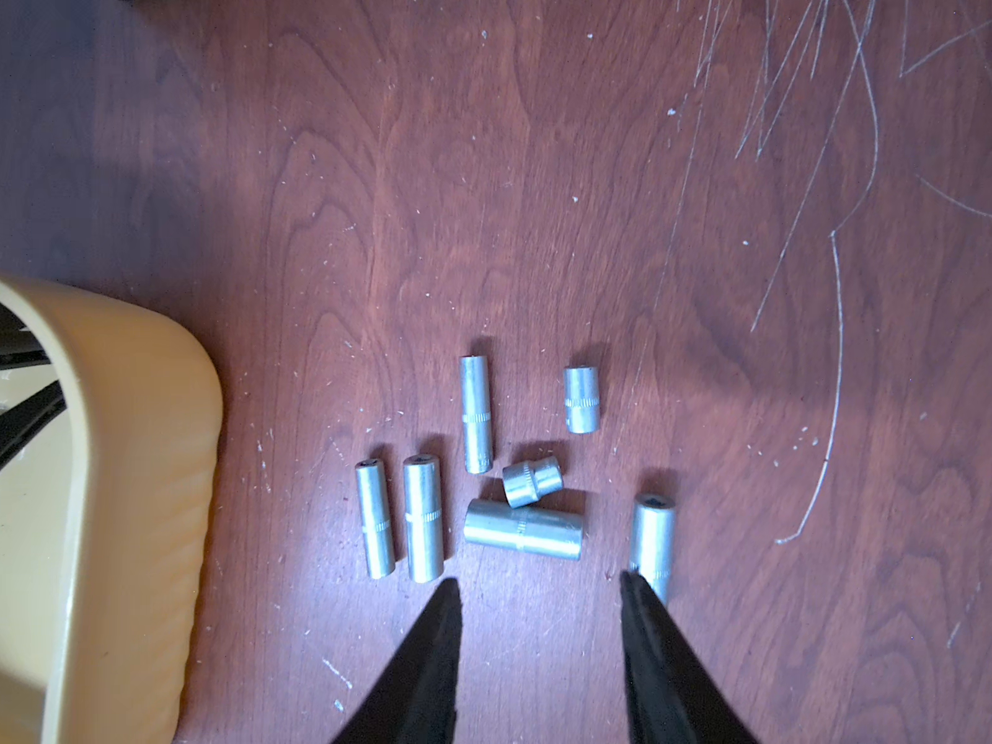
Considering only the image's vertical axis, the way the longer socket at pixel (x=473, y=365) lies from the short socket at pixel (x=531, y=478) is up.
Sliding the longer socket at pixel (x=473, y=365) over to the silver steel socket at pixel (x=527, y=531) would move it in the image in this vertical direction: down.
